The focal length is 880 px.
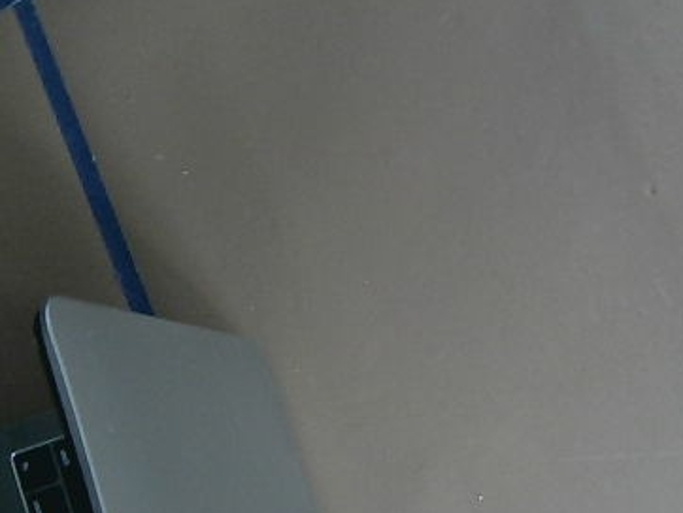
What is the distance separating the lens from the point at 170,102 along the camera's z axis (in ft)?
1.41

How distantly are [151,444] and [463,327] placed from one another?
0.660 feet

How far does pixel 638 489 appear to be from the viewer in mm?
379

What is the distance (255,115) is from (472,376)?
159 millimetres

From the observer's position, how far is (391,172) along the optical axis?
1.357 ft

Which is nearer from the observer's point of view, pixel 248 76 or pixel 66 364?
pixel 66 364

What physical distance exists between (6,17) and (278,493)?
0.27 meters

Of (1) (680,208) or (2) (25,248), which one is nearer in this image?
(1) (680,208)

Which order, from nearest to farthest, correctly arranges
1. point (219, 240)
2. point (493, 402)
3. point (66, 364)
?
point (66, 364)
point (493, 402)
point (219, 240)

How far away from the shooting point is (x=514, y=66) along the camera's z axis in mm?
415

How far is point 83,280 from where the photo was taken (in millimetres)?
422

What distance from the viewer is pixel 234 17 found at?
1.422 ft

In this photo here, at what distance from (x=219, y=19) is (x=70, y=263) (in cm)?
13.6

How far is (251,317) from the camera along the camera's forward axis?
410 mm

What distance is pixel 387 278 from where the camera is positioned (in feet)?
1.33

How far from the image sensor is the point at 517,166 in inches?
16.05

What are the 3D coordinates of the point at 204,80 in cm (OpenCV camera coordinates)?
(-6.5, -8.3, 43.0)

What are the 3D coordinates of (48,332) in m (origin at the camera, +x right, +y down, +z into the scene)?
(-0.064, 0.017, 0.196)

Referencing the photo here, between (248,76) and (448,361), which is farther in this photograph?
(248,76)

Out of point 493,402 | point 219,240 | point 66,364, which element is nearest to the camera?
point 66,364

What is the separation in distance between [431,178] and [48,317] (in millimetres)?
244

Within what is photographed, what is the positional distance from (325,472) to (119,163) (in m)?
0.18

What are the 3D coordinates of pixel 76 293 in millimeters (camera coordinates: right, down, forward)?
(-125, 18, 422)
